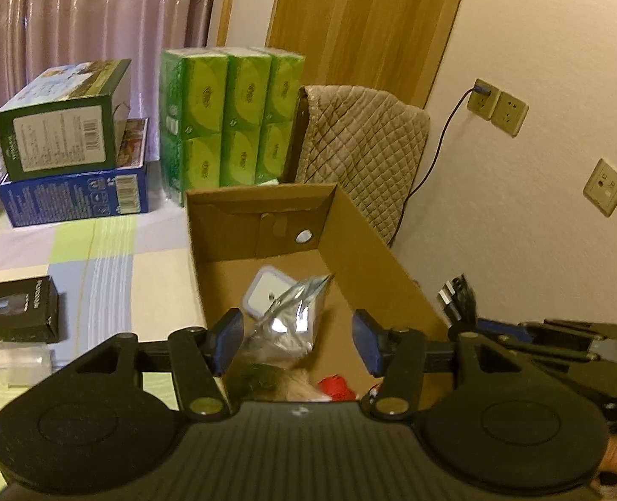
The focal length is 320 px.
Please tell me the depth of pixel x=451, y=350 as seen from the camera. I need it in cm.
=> ~9.3cm.
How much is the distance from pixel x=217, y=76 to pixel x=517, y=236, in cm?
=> ~72.2cm.
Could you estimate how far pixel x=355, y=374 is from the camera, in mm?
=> ~376mm.
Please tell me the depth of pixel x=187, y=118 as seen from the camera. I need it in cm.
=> ~42.7cm.
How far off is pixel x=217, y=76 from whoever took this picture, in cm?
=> ~41.5cm.
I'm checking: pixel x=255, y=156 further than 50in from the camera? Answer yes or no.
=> No.
